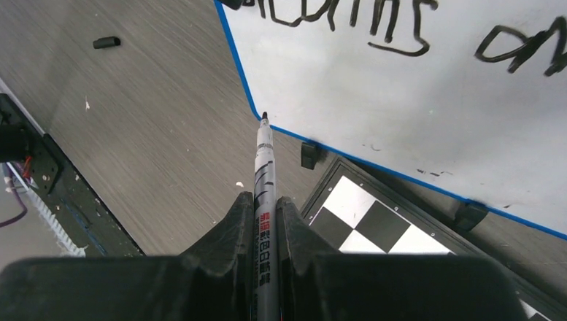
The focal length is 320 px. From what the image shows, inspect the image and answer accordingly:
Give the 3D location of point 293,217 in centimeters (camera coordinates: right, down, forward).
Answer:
(0.4, 2.0, 11.1)

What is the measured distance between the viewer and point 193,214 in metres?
0.40

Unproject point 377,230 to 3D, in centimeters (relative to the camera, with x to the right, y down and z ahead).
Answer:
(8.4, 6.3, 28.4)

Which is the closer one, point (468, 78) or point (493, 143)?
point (468, 78)

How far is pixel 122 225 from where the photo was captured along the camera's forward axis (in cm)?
45.4

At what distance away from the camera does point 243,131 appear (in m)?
0.35

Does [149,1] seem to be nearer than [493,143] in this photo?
No

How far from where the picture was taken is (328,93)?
23.1cm

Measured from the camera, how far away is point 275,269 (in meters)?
0.10

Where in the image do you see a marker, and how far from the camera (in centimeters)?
[265,161], 14.7 centimeters

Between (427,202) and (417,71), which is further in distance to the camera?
(427,202)

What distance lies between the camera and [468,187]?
23.7cm

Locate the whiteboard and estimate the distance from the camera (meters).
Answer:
(420, 109), 0.202 meters

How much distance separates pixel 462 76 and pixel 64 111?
1.761ft

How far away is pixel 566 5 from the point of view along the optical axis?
0.410 ft

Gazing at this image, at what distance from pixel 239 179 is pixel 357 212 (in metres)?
0.14

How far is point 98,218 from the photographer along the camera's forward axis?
474mm

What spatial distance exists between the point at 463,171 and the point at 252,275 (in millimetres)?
186

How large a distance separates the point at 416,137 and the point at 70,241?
1.807ft
